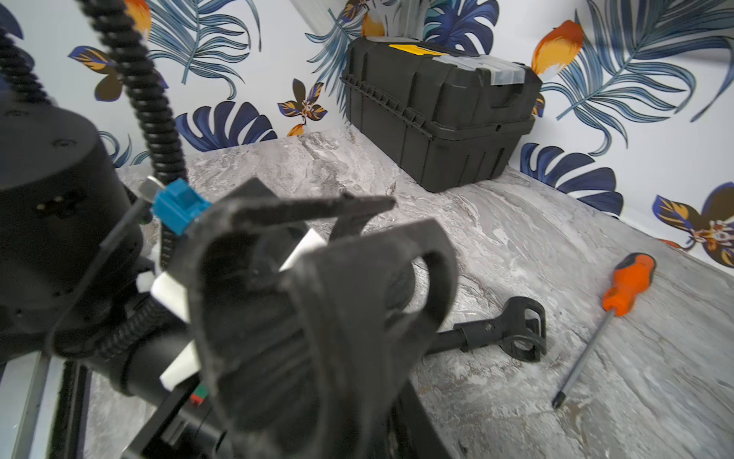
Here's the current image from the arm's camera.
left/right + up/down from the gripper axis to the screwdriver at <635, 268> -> right 0.338 m, down 0.095 m
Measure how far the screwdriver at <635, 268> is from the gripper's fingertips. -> 0.402 m
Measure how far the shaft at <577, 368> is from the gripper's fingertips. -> 0.263 m
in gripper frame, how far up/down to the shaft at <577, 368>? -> down 0.131 m
